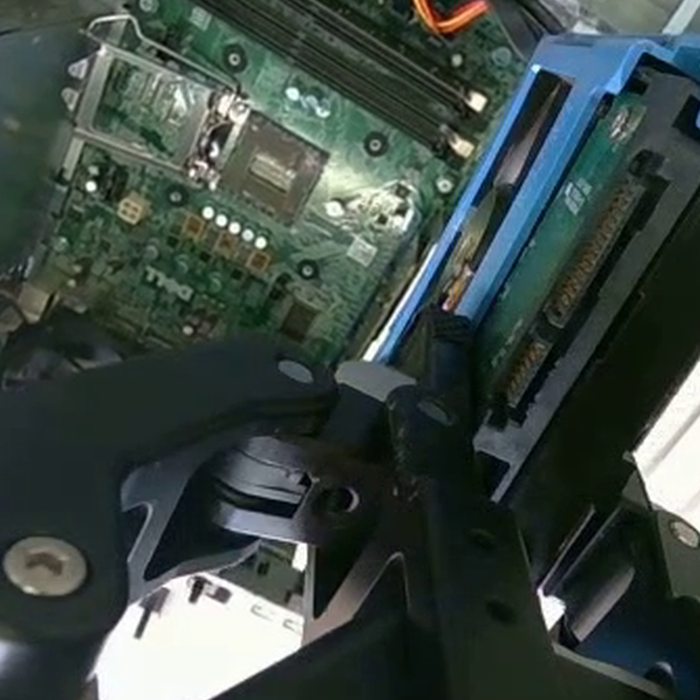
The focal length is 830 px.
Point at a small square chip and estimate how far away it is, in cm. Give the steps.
Pixel: (274, 168)
Endpoints: (235, 148), (313, 190)
Size in the image = sqrt((313 - 235)**2 + (190 - 148)**2) = 89 px
Actual size ~ 4.2 cm
Depth = focal length * actual size / size in the image = 830 * 4.2 / 89 = 39.2 cm
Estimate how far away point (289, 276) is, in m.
0.438
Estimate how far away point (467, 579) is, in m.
0.083
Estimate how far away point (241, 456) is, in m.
0.103
